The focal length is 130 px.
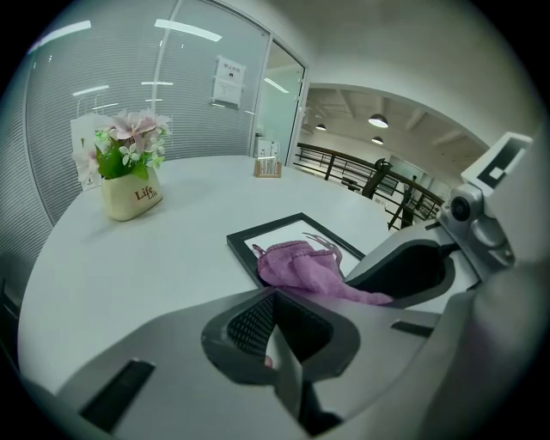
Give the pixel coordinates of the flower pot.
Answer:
[131,195]

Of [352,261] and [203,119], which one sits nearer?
[352,261]

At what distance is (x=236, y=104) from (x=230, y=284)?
5.714ft

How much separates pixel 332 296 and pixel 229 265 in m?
0.11

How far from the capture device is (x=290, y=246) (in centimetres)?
10.7

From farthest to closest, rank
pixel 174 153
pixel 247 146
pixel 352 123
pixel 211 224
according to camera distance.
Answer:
1. pixel 352 123
2. pixel 247 146
3. pixel 174 153
4. pixel 211 224

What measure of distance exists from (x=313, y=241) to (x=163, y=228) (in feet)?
0.77

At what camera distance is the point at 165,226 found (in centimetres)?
17.1

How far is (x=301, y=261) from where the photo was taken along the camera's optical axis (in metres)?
0.09

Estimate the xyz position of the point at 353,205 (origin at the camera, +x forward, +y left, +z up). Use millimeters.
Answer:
(383, -256, 50)

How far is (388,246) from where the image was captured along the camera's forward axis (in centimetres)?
10.2

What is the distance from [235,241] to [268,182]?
0.31m

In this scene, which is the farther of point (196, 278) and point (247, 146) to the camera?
point (247, 146)

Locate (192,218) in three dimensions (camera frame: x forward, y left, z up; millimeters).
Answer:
(199, 140, 4)

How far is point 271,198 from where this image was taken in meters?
0.32

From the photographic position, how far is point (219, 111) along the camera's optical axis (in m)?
1.05

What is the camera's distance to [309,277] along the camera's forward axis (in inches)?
3.32

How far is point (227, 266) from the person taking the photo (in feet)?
0.45
